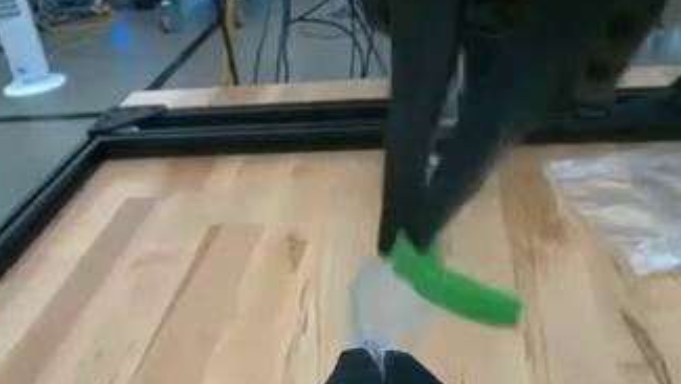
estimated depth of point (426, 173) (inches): 6.4
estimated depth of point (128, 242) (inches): 20.0
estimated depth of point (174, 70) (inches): 129.4
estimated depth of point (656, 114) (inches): 22.7
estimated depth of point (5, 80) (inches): 132.3
